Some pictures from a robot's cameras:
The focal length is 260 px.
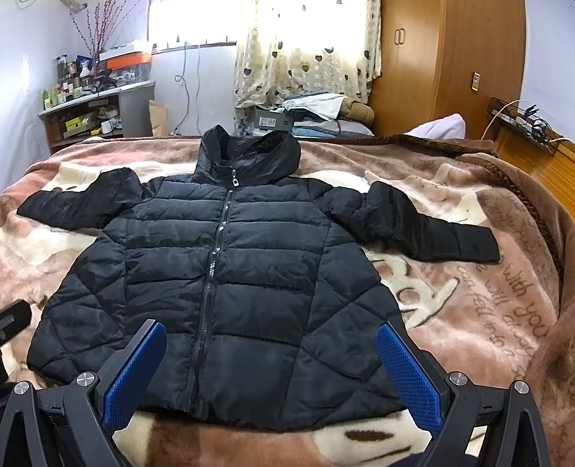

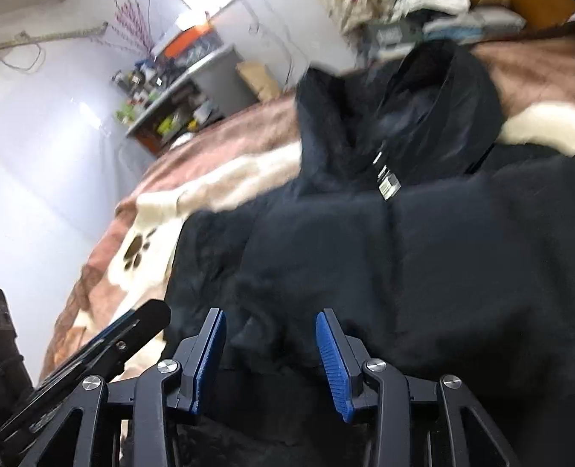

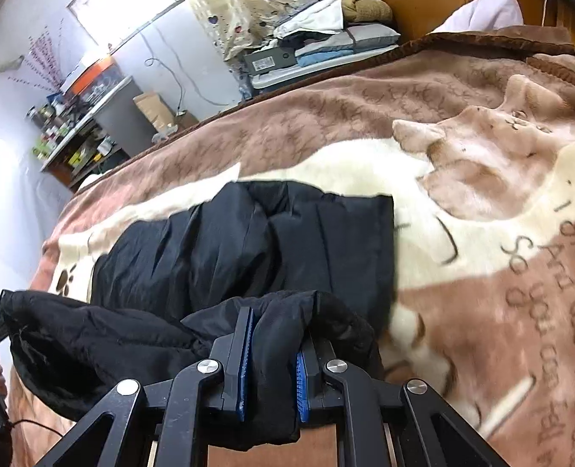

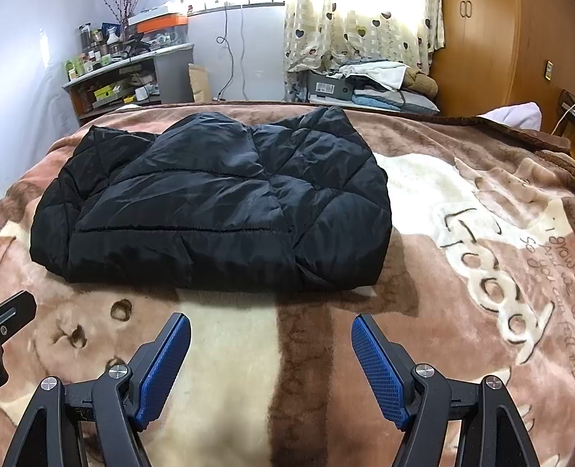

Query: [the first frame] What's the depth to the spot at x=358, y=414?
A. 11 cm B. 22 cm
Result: B. 22 cm
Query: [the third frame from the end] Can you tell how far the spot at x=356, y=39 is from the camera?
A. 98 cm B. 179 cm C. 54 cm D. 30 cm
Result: A. 98 cm
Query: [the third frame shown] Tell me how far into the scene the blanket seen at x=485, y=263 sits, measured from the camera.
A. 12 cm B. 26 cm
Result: B. 26 cm
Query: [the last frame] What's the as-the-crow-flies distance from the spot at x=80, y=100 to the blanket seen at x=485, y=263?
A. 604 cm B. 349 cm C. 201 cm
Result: C. 201 cm
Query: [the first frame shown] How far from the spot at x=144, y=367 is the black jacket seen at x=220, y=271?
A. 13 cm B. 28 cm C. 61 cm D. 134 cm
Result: B. 28 cm
